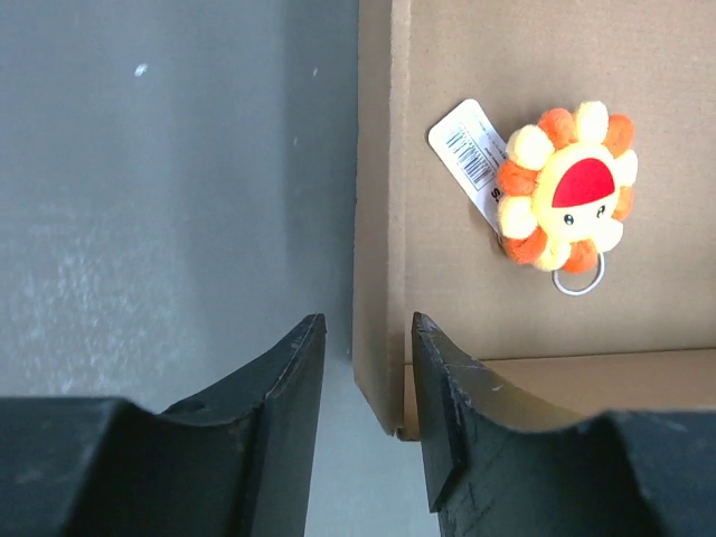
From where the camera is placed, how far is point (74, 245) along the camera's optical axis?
160mm

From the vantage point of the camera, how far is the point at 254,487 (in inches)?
2.51

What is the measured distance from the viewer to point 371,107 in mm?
141

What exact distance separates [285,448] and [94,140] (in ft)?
0.446

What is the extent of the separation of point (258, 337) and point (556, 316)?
0.435 ft

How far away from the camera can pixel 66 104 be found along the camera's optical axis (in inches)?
6.04

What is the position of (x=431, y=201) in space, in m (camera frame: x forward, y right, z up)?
(0.182, 0.028, 0.028)

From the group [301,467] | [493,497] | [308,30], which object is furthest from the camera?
[308,30]

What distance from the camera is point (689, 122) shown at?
0.202 m

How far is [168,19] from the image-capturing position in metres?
0.157

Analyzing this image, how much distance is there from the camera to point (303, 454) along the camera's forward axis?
108mm

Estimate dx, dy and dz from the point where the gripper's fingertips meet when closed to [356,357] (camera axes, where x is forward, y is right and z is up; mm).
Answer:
(20, -4, -15)

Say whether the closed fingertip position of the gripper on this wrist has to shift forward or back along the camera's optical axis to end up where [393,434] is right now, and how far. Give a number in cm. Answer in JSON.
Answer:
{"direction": "back", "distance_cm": 1.8}

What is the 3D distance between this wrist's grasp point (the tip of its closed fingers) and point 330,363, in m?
0.043

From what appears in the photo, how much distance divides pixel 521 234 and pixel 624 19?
0.111 meters

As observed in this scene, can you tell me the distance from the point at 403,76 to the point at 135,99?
0.101 m

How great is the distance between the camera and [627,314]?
20.6 centimetres

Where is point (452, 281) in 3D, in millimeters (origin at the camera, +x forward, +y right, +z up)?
(188, 38, -5)

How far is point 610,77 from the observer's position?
0.192 meters

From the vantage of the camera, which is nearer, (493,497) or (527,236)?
(493,497)

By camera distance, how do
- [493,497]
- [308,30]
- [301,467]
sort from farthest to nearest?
[308,30] → [301,467] → [493,497]

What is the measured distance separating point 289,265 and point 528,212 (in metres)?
0.097

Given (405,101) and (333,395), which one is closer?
(405,101)

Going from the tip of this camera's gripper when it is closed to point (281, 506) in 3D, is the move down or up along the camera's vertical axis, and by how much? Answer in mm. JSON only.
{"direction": "down", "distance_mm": 25}

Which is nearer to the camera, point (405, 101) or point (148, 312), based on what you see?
point (405, 101)

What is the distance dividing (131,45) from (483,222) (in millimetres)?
151

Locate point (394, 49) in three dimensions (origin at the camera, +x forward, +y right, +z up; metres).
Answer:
(0.120, 0.008, 0.061)
